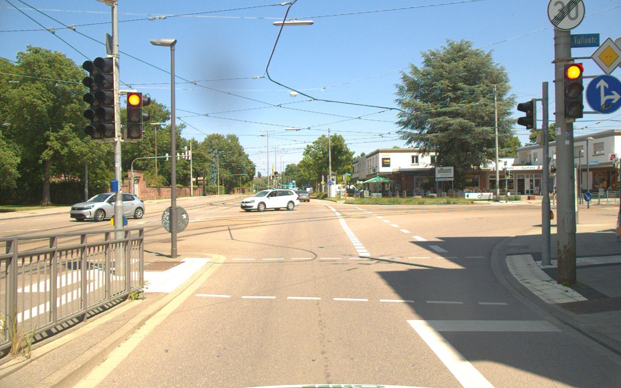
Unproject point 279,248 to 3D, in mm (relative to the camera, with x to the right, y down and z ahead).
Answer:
(-937, 1440, 13762)

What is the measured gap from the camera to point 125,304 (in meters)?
6.92

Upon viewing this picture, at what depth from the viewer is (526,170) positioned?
7151 centimetres

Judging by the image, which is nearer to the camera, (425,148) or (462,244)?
(462,244)

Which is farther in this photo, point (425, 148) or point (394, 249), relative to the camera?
point (425, 148)

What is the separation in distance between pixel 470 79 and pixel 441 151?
9009 mm

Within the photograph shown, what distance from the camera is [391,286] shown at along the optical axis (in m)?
8.41

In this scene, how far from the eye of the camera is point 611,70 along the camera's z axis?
8226 millimetres

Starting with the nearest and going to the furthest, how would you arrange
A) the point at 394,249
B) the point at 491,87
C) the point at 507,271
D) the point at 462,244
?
the point at 507,271 < the point at 394,249 < the point at 462,244 < the point at 491,87

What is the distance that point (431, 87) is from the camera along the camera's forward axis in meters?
60.9

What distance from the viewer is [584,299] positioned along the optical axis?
7327 millimetres

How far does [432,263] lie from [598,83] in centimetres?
456

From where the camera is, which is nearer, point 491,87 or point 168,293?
point 168,293

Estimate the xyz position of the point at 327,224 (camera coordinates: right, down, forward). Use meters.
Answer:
(0.52, 1.40, 22.88)

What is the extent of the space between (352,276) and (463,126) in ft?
172

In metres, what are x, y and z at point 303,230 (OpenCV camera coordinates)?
(-0.46, 1.42, 19.73)

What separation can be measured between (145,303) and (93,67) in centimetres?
438

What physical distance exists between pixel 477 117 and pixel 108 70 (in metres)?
56.2

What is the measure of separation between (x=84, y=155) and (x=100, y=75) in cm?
4273

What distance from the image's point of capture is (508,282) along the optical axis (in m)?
8.83

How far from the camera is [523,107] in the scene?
1048 centimetres

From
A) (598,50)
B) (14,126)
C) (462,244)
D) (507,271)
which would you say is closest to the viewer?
(598,50)

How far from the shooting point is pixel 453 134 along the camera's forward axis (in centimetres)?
5933
